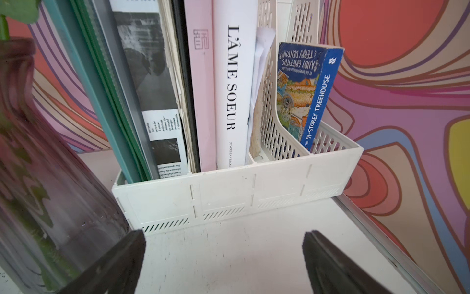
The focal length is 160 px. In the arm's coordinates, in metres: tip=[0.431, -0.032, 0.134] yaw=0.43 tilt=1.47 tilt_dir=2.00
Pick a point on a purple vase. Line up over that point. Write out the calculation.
Purple vase: pixel (62, 221)
Spot straight below the gripper: below the image
Gap right in the image ≈ -0.148 m
Gap up in the image ≈ 0.036 m
Image right, in the arm's axes = (cos(yaw), sin(yaw)) = (cos(0.43), sin(0.43)) = (0.909, 0.417)
Image up, in the arm's axes = (-sin(yaw), cos(yaw)) = (-0.417, 0.909)
Move = gap right · image right + gap up · image up = -0.148 · (0.909, 0.417) + 0.036 · (-0.417, 0.909) = (-0.150, -0.029) m
Goal = tip + move = (0.431, -0.032) + (-0.150, -0.029) = (0.281, -0.061) m
Distance to move = √((-0.150)² + (-0.029)²) = 0.153 m
Lined up already (within 0.02 m)? 0.153 ≥ 0.02, so no
